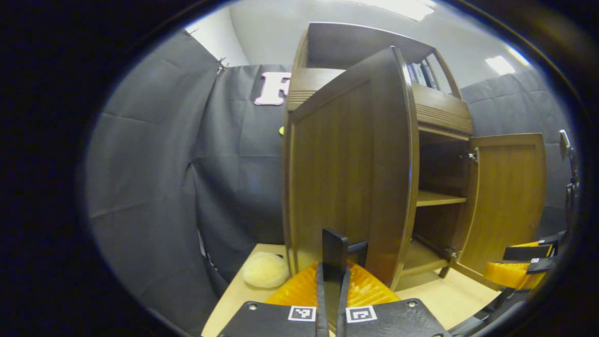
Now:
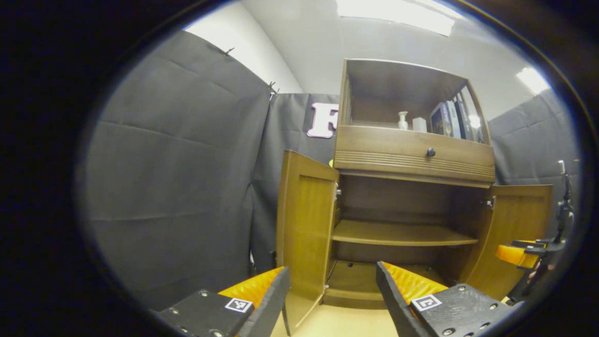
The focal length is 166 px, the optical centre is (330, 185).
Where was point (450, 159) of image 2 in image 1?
[427, 105]
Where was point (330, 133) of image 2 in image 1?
[280, 100]
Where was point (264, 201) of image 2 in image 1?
[208, 182]
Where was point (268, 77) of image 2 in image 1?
[219, 53]
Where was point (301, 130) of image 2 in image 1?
[248, 99]
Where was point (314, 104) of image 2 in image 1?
[265, 73]
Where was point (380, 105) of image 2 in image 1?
[337, 68]
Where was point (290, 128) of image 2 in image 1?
[236, 98]
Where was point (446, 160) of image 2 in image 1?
[423, 105]
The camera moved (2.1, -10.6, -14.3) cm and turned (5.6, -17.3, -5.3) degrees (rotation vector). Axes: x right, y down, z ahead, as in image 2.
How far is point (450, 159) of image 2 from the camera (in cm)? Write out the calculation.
Match in image 1: (427, 105)
Lens distortion: too large to triangulate
Depth: about 43.8 cm
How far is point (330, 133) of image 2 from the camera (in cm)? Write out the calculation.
Match in image 1: (280, 100)
Lens distortion: too large to triangulate
Depth: about 113.8 cm
